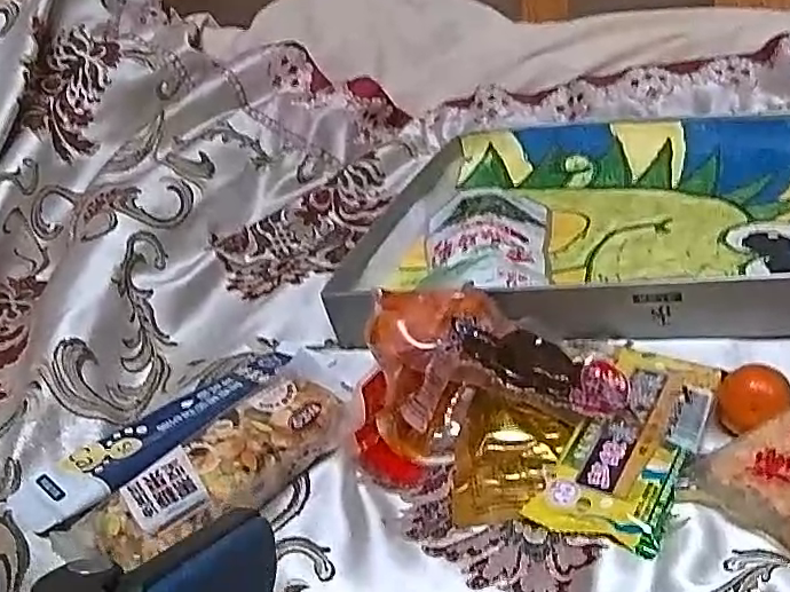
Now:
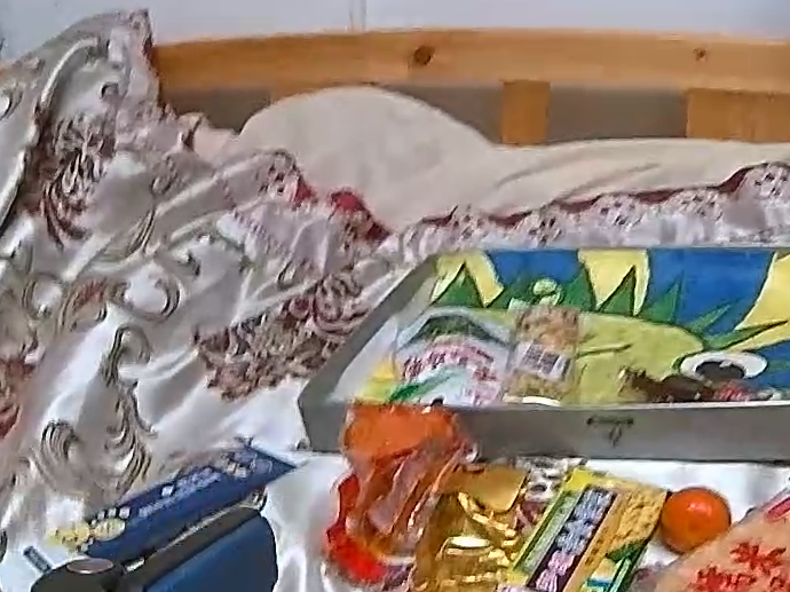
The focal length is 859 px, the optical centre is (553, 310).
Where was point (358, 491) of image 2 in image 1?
[387, 389]
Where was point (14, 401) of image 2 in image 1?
[25, 323]
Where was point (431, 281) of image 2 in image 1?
[456, 163]
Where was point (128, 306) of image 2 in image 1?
[140, 212]
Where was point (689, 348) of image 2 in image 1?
[733, 220]
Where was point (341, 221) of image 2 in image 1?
[359, 109]
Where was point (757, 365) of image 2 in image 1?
out of view
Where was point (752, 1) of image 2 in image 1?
out of view
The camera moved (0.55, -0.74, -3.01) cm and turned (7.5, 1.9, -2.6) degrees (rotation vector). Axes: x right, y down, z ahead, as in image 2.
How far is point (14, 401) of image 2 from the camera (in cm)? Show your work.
In image 1: (25, 323)
Lens distortion: too large to triangulate
Depth ≈ 45.6 cm
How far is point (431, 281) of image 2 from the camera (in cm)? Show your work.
In image 1: (456, 163)
Lens distortion: small
With the camera's turn undone = (456, 163) rotated by (-7.5, -1.9, 2.6) degrees = (433, 272)
Shift in y = 272 − 281 = -9 px, too small to triangulate
Depth ≈ 68.6 cm
